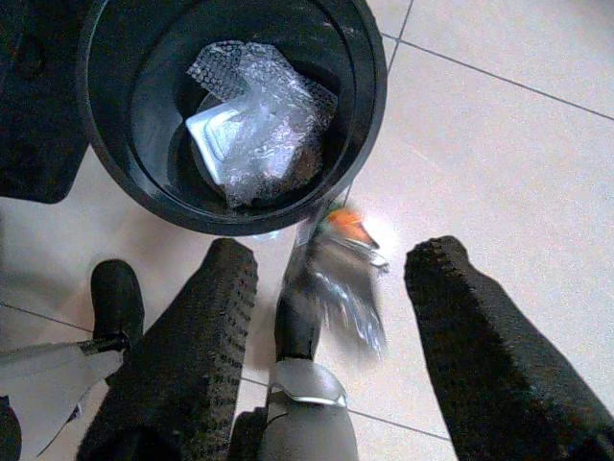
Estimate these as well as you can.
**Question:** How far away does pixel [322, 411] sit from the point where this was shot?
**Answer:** 27.4 cm

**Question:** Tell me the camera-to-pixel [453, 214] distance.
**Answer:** 58.6 cm

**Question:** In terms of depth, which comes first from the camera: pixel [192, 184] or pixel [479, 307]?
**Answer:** pixel [479, 307]

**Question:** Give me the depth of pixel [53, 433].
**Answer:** 34.2 cm

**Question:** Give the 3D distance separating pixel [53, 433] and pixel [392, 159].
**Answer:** 50.9 cm

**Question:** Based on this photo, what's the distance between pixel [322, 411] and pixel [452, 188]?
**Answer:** 41.7 cm

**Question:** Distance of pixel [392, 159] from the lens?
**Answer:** 57.8 cm

